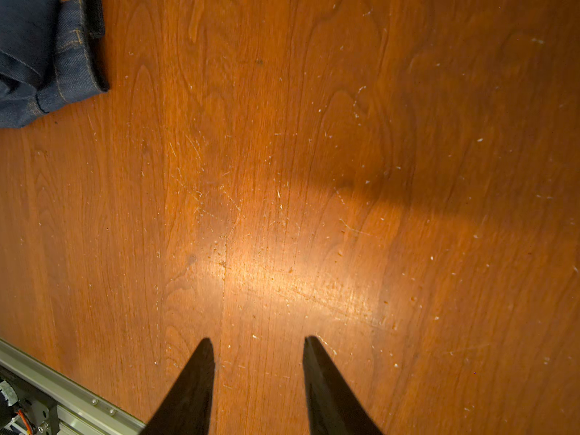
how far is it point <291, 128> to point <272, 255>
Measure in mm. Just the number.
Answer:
82
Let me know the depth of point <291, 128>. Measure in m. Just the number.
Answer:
0.152
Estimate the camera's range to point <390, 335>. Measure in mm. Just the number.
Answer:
167
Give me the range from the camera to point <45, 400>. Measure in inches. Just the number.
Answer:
11.9
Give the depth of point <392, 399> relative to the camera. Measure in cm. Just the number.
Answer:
17.7
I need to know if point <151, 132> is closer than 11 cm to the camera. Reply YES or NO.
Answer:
NO
